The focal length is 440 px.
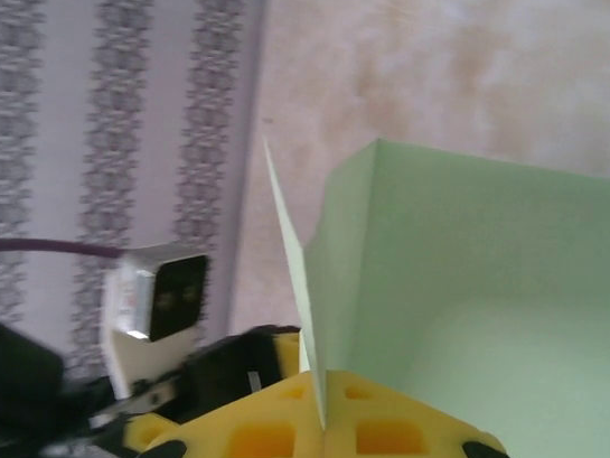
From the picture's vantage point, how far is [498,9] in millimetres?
244

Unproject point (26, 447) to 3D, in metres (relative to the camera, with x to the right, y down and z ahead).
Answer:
(-0.134, 0.105, 0.217)

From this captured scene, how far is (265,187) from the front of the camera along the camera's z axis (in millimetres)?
592

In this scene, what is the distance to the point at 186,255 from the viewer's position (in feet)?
0.691

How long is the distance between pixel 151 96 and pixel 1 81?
17.8 centimetres

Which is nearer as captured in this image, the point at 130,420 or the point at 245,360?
the point at 130,420

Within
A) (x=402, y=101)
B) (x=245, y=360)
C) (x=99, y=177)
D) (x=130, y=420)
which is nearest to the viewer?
(x=130, y=420)

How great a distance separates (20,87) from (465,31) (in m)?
0.562

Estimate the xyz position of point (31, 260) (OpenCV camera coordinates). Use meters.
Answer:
(-0.370, 0.042, 0.610)

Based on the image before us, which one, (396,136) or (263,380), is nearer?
(263,380)

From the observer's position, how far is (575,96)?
0.197 meters

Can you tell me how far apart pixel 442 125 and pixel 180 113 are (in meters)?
0.476

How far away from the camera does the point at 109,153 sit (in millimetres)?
628

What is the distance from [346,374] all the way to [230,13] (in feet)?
2.234

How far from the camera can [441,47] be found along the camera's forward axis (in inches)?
11.29

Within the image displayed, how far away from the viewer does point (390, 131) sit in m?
0.334

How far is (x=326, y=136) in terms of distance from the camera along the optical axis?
438 millimetres

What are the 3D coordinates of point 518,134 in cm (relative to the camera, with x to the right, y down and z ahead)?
(11.2, -4.9, 22.4)

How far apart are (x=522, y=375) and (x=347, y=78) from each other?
302mm

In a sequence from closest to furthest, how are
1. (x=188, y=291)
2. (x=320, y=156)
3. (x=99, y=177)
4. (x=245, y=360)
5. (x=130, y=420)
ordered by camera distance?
(x=130, y=420) < (x=188, y=291) < (x=245, y=360) < (x=320, y=156) < (x=99, y=177)

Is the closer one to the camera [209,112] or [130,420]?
[130,420]

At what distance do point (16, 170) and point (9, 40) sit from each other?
0.162m

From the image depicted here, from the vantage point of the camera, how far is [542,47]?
215mm
